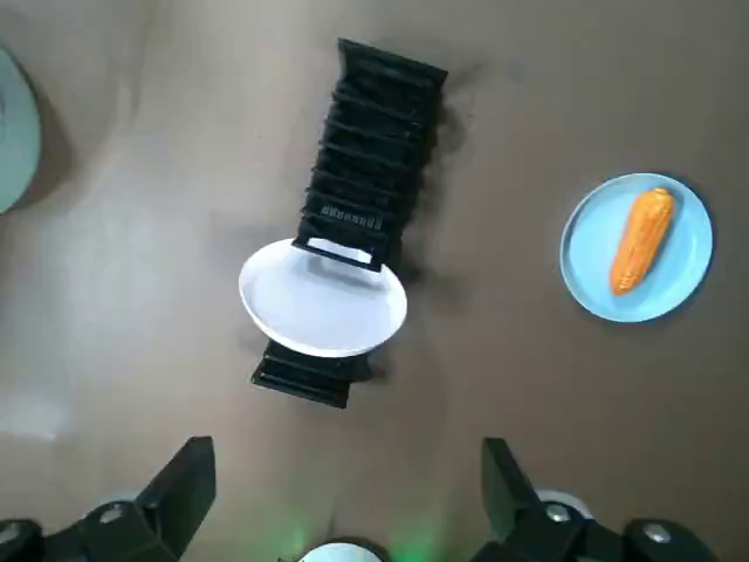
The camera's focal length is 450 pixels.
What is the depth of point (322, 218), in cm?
53.7
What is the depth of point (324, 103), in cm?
54.8
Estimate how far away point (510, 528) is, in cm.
10.3
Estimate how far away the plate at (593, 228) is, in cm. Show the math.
Real size ≈ 18.3 cm
Opposite edges: (561, 247), (712, 247)
Apparent size = 712 − 561 = 151 px
Depth = focal length × real size / apparent size = 450 × 18.3 / 151 = 54.5 cm
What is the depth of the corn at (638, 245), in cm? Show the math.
Real size ≈ 13.5 cm
Opposite edges: (618, 294), (662, 187)
Apparent size = √((662 − 618)² + (294 − 187)²) = 116 px
Depth = focal length × real size / apparent size = 450 × 13.5 / 116 = 52.4 cm
